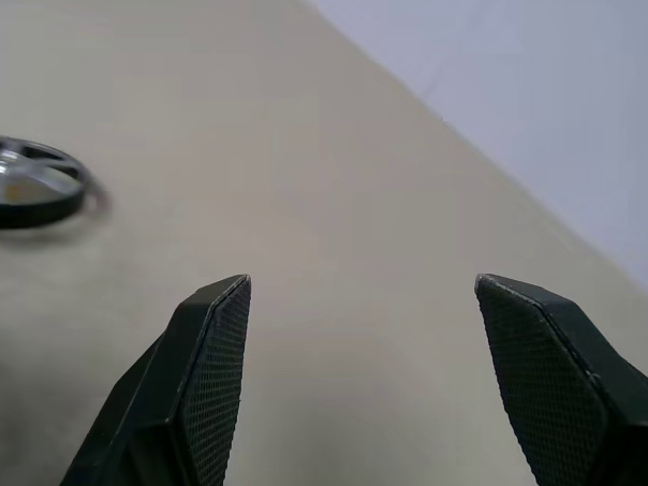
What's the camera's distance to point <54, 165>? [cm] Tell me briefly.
The depth of point <54, 165> is 25 centimeters.
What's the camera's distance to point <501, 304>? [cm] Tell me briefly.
The depth of point <501, 304> is 9 centimeters.
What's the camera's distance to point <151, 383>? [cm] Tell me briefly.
The depth of point <151, 383> is 6 centimeters.
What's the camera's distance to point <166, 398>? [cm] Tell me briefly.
The depth of point <166, 398> is 6 centimeters.
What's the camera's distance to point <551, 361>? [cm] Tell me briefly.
The depth of point <551, 361> is 7 centimeters.
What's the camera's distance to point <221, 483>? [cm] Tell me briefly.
The depth of point <221, 483> is 8 centimeters.
